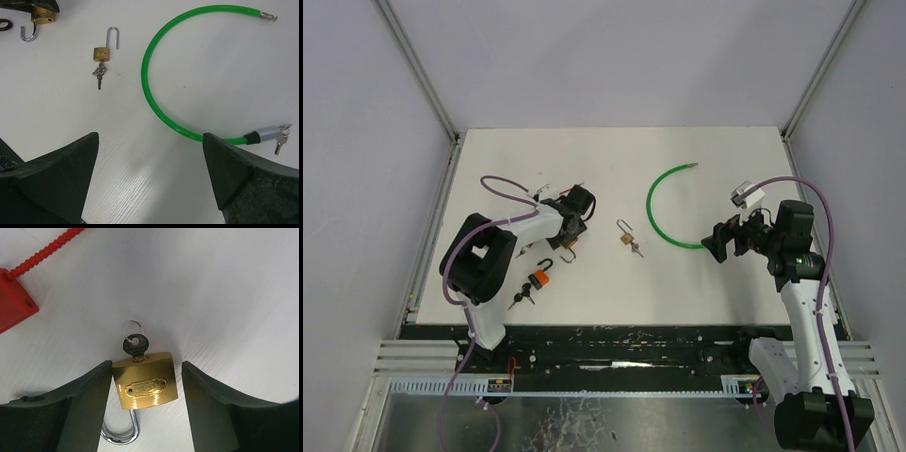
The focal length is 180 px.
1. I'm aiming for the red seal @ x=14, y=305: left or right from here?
Left.
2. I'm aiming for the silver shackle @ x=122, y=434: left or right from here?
Left.
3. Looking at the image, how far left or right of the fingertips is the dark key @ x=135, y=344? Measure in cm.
Left: 0.8 cm.
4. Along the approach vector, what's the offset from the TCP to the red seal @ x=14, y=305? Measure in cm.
1.1 cm.
